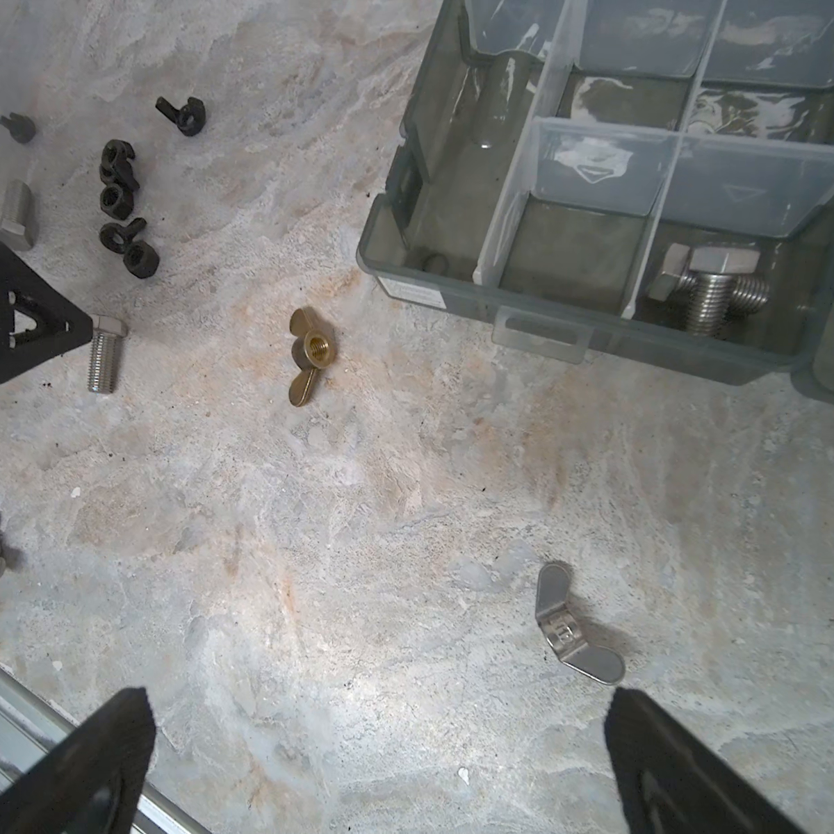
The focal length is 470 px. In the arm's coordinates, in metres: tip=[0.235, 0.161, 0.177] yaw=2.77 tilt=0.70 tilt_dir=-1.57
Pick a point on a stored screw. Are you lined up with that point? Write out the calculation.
Stored screw: at (109, 328)
Spot straight below the gripper: (463, 602)
Offset right in the image ≈ -0.242 m
Offset up in the image ≈ 0.170 m
Image right, in the arm's axes = (cos(yaw), sin(yaw)) = (cos(2.77), sin(2.77)) = (-0.932, 0.363)
Image up, in the arm's axes = (-sin(yaw), cos(yaw)) = (-0.363, -0.932)
Move = offset right · image right + offset up · image up = -0.242 · (-0.932, 0.363) + 0.170 · (-0.363, -0.932) = (0.164, -0.246) m
Goal = tip + move = (0.235, 0.161) + (0.164, -0.246) = (0.399, -0.085) m
Distance to move = √(0.164² + (-0.246)²) = 0.296 m
Lined up (within 0.02 m)? 0.296 ≥ 0.02, so no
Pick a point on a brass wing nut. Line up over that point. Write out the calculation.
Brass wing nut: at (313, 349)
Spot straight below the gripper: (463, 602)
Offset right in the image ≈ -0.083 m
Offset up in the image ≈ 0.136 m
Image right, in the arm's axes = (cos(yaw), sin(yaw)) = (cos(2.77), sin(2.77)) = (-0.932, 0.363)
Image up, in the arm's axes = (-sin(yaw), cos(yaw)) = (-0.363, -0.932)
Move = offset right · image right + offset up · image up = -0.083 · (-0.932, 0.363) + 0.136 · (-0.363, -0.932) = (0.028, -0.157) m
Goal = tip + move = (0.235, 0.161) + (0.028, -0.157) = (0.263, 0.004) m
Distance to move = √(0.028² + (-0.157)²) = 0.159 m
Lined up before moving (within 0.02 m)? 0.159 ≥ 0.02, so no
